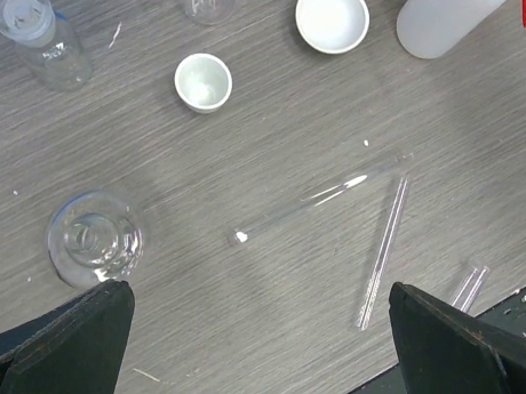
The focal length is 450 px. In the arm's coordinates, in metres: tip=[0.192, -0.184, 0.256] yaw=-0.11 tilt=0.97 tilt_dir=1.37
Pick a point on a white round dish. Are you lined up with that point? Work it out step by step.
White round dish: at (333, 17)
Going straight down, the gripper lands at: (229, 278)
Gap right in the image ≈ 0.091 m
Gap up in the image ≈ 0.231 m
Image right, in the arm's axes = (cos(yaw), sin(yaw)) = (cos(-0.11), sin(-0.11)) = (0.994, -0.110)
Image up, in the arm's axes = (-sin(yaw), cos(yaw)) = (0.110, 0.994)
Move = gap right × image right + gap up × image up = 0.091 × (0.994, -0.110) + 0.231 × (0.110, 0.994) = (0.116, 0.220) m
New position = tip + move = (0.192, -0.184) + (0.116, 0.220) = (0.308, 0.036) m
Length of the move = √(0.116² + 0.220²) = 0.249 m
Lined up (within 0.02 m)? 0.249 ≥ 0.02, so no
